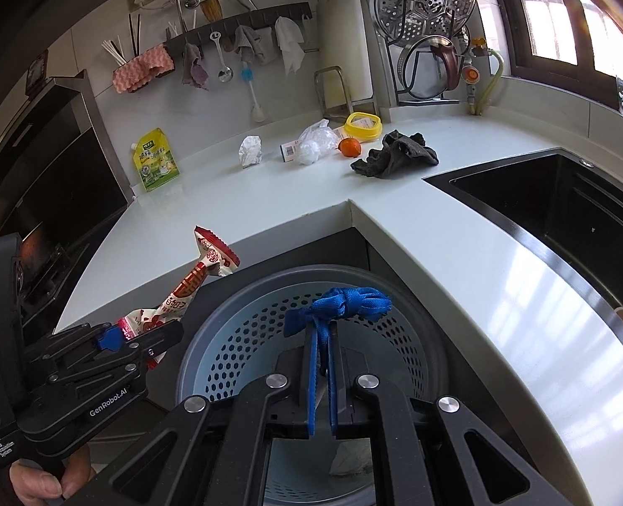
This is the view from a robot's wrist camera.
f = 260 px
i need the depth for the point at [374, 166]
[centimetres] Roughly 29.7 centimetres.
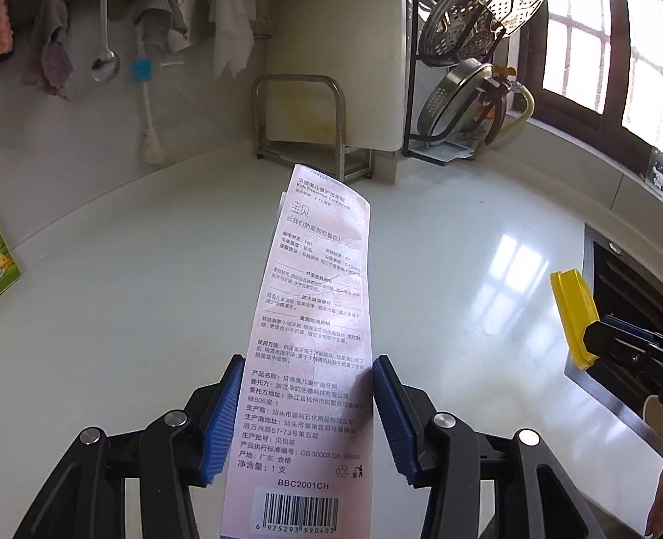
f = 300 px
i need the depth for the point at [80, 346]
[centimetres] Roughly 20.5 centimetres.
